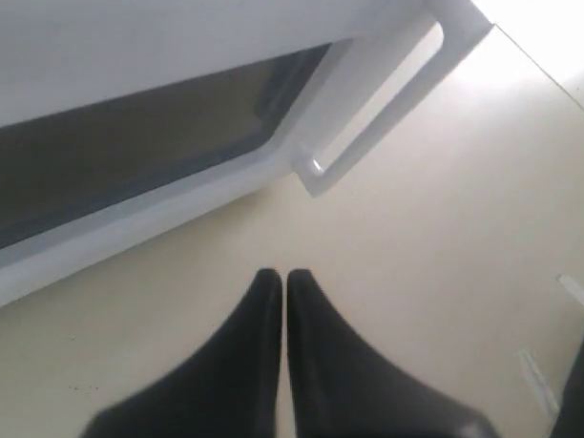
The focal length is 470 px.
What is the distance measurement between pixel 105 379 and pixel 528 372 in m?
0.36

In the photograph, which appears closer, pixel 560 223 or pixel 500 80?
pixel 560 223

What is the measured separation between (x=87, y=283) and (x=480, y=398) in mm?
328

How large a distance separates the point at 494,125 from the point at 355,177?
23.2 centimetres

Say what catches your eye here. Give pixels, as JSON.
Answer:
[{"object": "door", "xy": [156, 47]}]

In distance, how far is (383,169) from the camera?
484 mm

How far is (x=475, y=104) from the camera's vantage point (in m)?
0.59

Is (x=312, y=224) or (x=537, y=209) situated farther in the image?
(x=537, y=209)

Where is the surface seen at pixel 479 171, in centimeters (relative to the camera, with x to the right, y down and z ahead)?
(21.2, -5.4, 53.4)

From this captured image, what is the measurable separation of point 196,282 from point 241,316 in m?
0.28

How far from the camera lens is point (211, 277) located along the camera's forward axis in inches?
14.50

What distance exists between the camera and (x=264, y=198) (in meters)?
0.42

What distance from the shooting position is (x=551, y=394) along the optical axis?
0.43 m

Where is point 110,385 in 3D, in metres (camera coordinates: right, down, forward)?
(-0.118, 0.108, 0.313)

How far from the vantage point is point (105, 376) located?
0.31m

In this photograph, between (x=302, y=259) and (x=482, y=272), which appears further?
(x=482, y=272)

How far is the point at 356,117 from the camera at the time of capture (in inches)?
19.58

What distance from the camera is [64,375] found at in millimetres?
305
